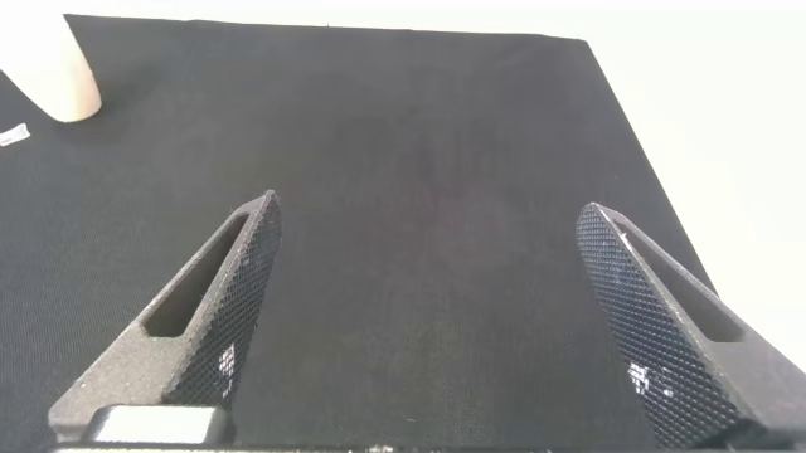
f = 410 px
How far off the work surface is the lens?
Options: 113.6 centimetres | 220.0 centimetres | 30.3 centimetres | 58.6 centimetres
30.3 centimetres
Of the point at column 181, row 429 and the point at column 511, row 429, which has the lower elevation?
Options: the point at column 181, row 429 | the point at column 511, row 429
the point at column 511, row 429
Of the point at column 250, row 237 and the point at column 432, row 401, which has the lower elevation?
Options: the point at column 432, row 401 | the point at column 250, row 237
the point at column 432, row 401
